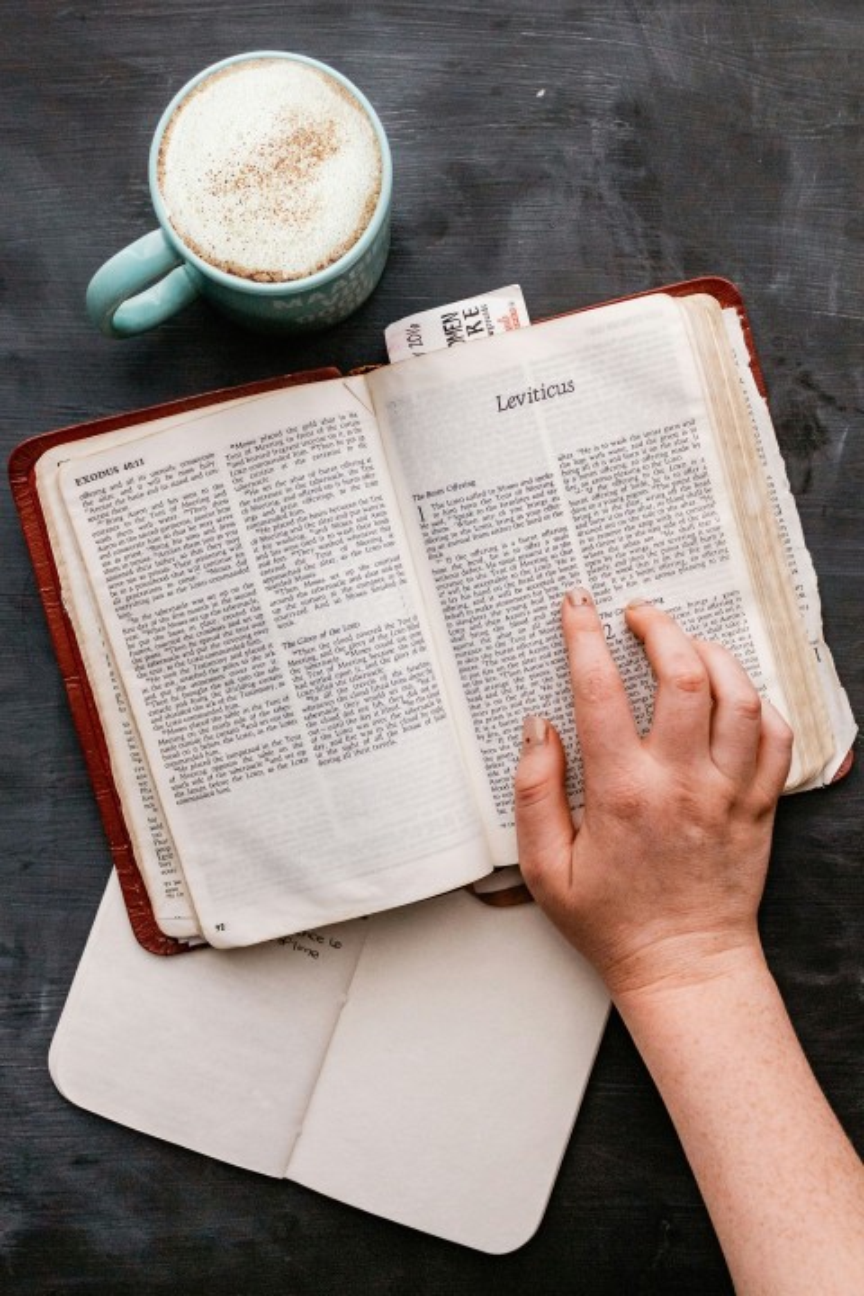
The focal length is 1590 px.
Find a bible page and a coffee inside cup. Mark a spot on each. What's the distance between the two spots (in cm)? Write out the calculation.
Bible page: at (276, 661), depth ≈ 64.6 cm
Coffee inside cup: at (270, 170), depth ≈ 57.0 cm
Offset across the image ≈ 17.7 cm
Depth offset = 64.6 - 57.0 = 7.6 cm
Total distance = √(offset across the image² + depth offset²) = √(17.7² + 7.6²) = 19.3 cm
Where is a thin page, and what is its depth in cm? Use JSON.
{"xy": [564, 517], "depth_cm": 64.6}
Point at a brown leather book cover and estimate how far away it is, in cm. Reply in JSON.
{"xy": [67, 638], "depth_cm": 65.3}
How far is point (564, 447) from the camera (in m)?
0.644
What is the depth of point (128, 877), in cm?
65.8
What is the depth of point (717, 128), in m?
0.663
